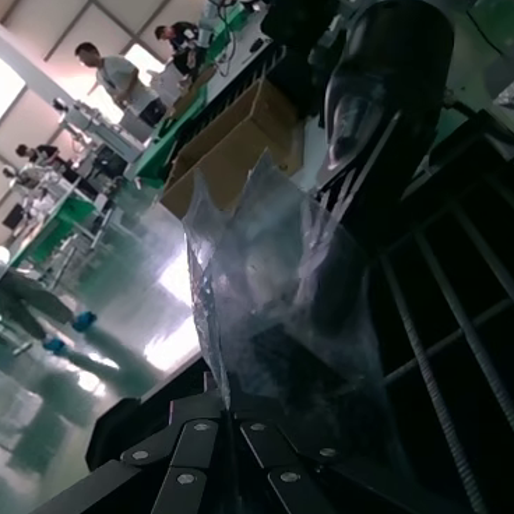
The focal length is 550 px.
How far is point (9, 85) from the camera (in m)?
7.56
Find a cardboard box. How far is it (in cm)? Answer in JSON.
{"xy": [261, 122], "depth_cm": 116.4}
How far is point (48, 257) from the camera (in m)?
6.81
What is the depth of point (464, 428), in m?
0.34
